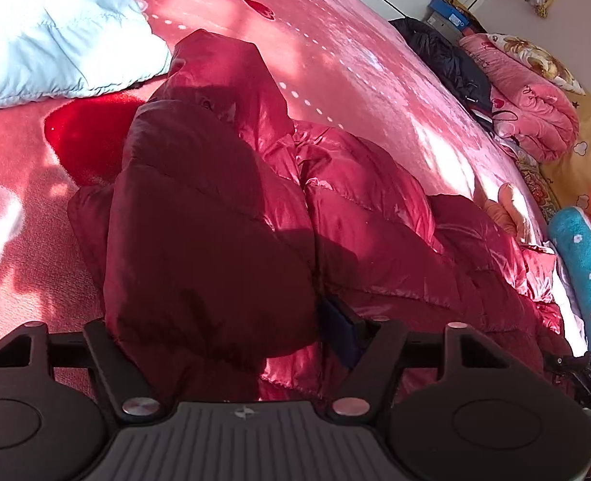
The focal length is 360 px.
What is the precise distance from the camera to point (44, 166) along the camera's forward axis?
131 millimetres

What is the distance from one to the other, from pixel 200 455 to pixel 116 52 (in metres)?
0.20

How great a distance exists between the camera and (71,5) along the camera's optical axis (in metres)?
0.14

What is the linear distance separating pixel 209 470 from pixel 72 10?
0.21 meters

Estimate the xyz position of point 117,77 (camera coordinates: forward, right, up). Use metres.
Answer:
(0.165, -0.097, 0.091)

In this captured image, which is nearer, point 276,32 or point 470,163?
point 276,32

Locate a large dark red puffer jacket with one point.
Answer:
[248,200]

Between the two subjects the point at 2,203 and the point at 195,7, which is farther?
the point at 195,7

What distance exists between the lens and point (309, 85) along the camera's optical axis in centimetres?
34.5

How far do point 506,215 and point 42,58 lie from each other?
59.2 centimetres

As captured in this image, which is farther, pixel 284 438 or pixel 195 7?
pixel 195 7

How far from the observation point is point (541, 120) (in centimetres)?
103.4

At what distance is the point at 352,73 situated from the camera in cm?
45.6

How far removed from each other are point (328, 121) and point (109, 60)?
0.21 metres

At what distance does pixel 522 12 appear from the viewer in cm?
148.4

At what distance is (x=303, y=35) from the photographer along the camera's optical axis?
42.8cm

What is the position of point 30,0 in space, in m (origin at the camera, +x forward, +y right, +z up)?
(0.115, -0.136, 0.125)

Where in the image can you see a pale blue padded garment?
[2,16]

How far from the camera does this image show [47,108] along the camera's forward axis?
144 mm
